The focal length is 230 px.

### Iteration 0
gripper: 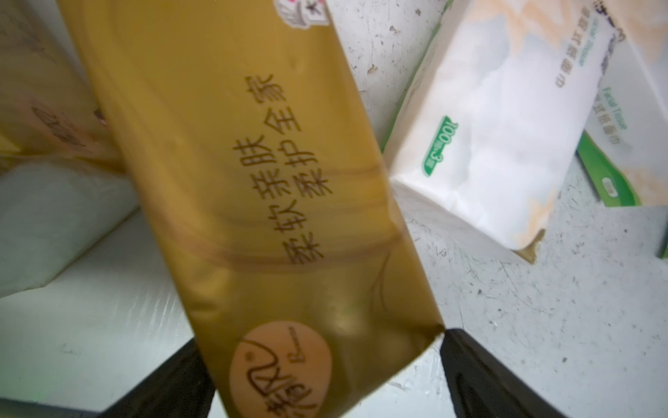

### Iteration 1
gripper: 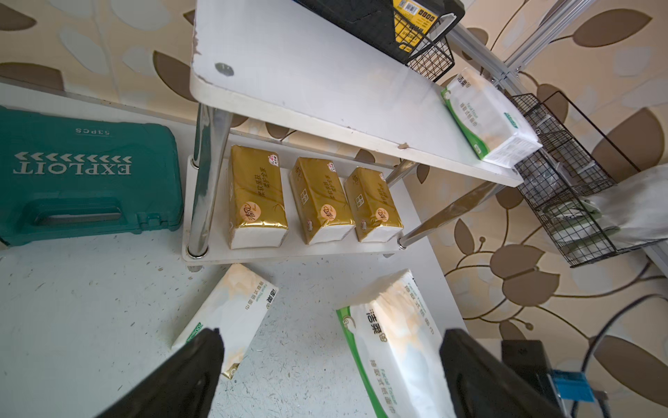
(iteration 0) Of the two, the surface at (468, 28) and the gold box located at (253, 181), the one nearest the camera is the gold box located at (253, 181).
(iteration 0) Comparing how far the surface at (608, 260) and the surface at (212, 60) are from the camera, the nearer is the surface at (212, 60).
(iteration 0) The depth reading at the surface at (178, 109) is 71 millimetres.
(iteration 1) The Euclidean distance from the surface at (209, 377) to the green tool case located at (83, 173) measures 420 millimetres.
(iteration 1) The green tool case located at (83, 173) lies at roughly 339 millimetres from the camera.
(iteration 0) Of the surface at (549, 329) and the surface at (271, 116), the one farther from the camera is the surface at (549, 329).
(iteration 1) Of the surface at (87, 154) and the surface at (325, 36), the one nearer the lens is the surface at (325, 36).
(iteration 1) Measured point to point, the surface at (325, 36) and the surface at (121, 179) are 360 millimetres apart.
